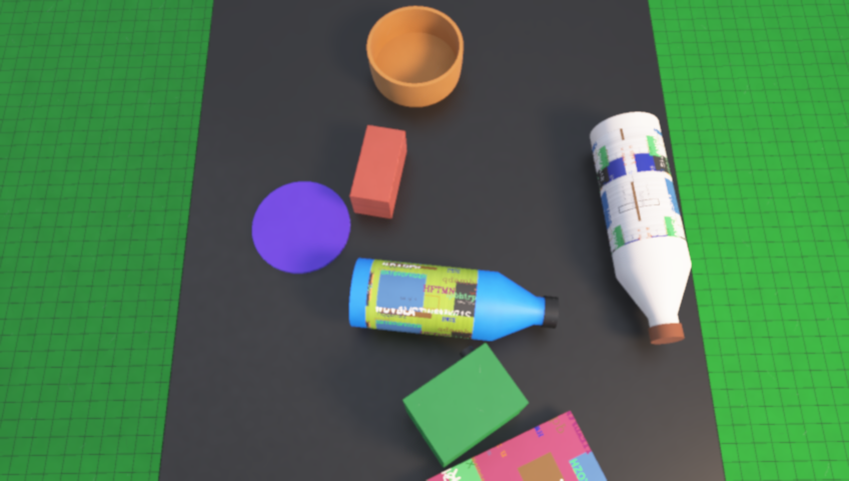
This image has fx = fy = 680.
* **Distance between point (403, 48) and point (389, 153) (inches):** 6.4
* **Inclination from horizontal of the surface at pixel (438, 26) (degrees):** 88
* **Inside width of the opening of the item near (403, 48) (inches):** 3.8
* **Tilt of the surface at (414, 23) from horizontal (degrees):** 87
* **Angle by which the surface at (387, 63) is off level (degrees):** 0
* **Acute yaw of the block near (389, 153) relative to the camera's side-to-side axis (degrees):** 79
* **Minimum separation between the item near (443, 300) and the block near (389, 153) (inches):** 2.3
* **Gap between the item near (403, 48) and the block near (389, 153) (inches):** 2.1
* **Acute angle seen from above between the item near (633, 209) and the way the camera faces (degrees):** 2
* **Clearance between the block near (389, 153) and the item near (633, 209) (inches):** 7.6
